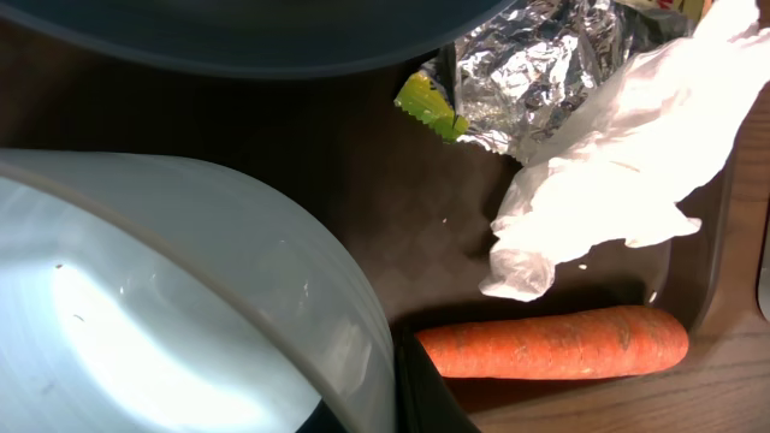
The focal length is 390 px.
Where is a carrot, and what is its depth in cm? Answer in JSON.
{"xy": [616, 342], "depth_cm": 15.6}
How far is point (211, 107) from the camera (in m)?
0.12
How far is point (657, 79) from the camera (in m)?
0.13
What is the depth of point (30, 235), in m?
0.10
